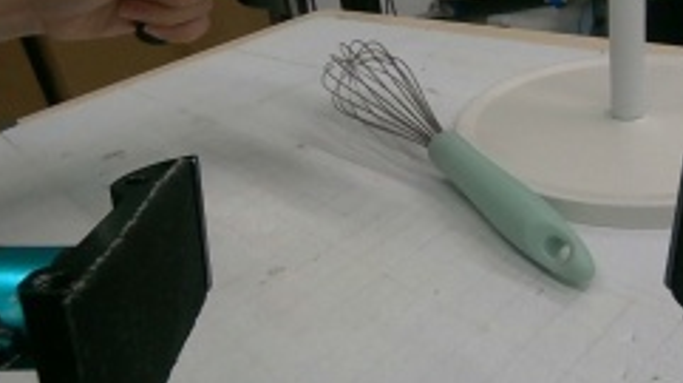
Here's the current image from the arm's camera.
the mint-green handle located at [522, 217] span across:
2.3 cm
